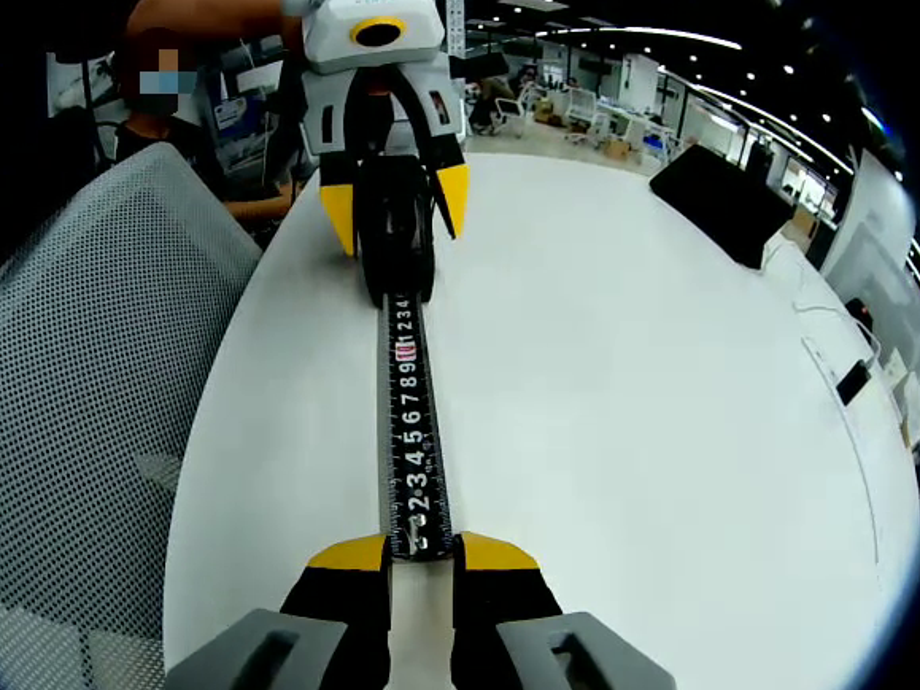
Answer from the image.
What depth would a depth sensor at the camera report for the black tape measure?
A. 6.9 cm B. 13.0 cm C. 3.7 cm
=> B.
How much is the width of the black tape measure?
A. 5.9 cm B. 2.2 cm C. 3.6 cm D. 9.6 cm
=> B.
